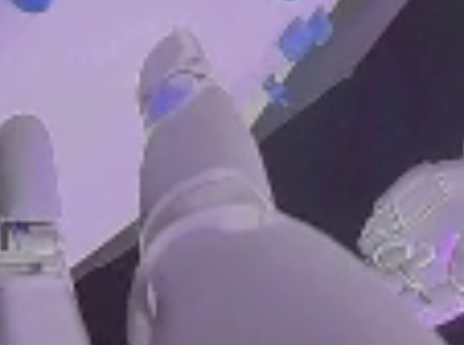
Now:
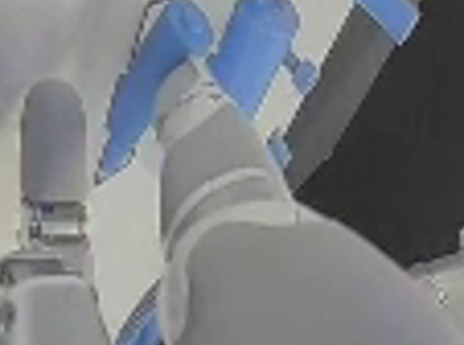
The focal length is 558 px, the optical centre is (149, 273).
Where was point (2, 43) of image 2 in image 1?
out of view
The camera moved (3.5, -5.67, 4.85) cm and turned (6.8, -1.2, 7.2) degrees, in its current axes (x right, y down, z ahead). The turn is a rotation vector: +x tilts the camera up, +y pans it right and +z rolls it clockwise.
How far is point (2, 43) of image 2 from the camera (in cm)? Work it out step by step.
In image 1: out of view, so can't triangulate
Estimated depth ≈ 11.3 cm
